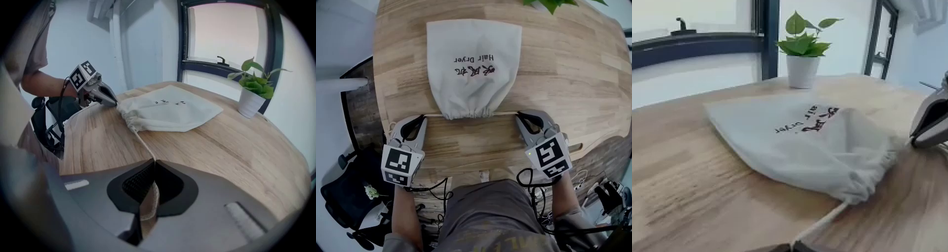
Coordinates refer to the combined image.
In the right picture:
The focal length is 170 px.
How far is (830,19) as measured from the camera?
1.563ft

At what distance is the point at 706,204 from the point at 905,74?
3.618 m

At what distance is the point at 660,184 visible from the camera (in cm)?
13.8

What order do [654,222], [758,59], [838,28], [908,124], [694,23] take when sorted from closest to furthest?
[654,222], [908,124], [694,23], [758,59], [838,28]

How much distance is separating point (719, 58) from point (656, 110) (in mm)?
566

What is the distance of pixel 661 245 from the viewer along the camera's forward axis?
0.081 metres

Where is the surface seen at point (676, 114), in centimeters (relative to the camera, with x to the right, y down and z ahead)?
(-23.3, -3.1, 31.0)

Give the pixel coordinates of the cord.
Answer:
(819, 222)

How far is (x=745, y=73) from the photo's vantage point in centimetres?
95.4

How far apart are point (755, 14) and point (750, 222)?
1.037m

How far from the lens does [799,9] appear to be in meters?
1.053

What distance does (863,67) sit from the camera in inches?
82.16

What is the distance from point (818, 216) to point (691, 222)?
104 mm

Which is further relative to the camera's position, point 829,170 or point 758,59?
point 758,59

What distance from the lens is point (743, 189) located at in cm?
14.2

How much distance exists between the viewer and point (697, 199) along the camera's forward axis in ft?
0.413

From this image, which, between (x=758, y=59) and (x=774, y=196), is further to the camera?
(x=758, y=59)

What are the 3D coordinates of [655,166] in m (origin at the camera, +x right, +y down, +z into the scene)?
(-0.161, 0.041, 0.161)

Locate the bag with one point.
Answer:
(808,140)
